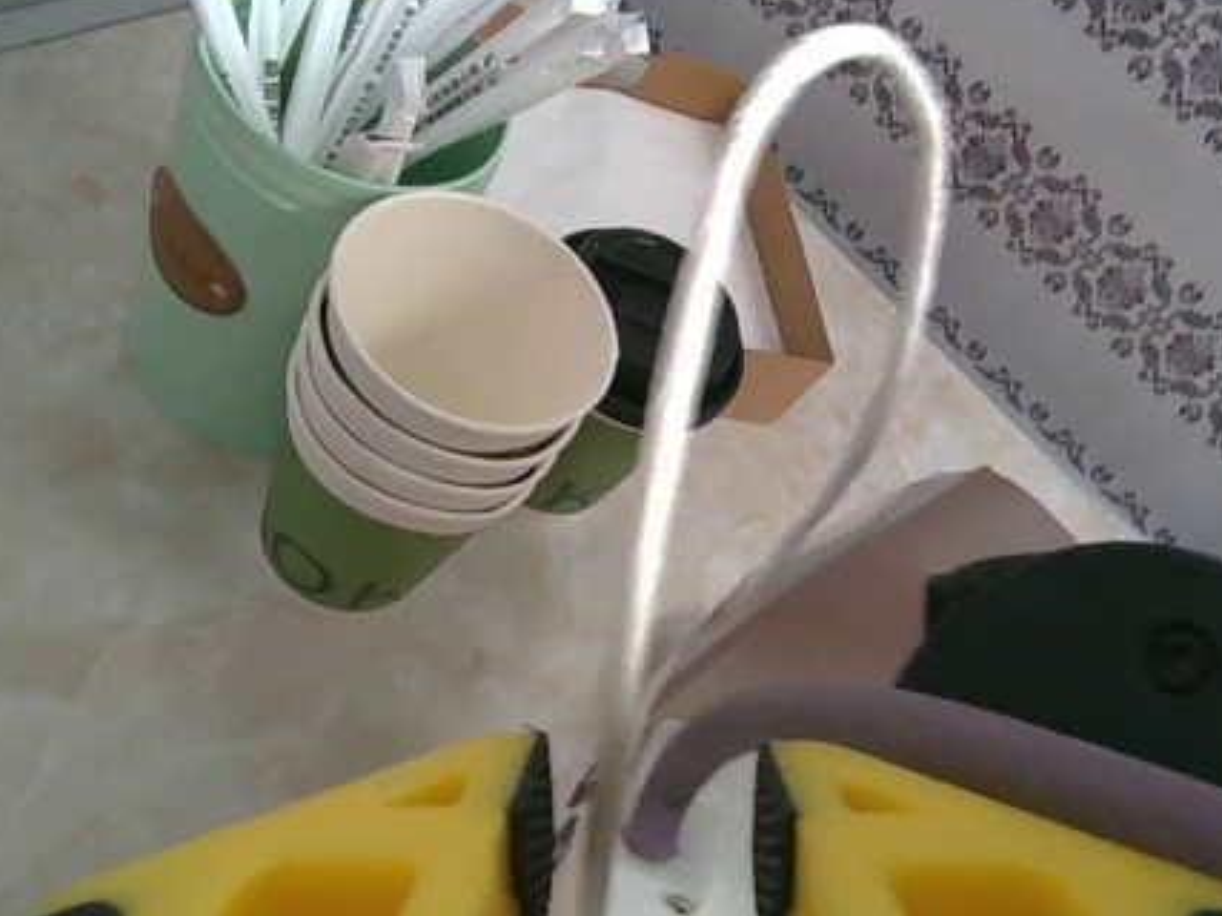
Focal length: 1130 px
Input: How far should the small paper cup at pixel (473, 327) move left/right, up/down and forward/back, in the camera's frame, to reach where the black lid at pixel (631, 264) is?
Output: right by 48 mm / up by 27 mm / forward by 73 mm
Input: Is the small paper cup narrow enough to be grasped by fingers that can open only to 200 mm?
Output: yep
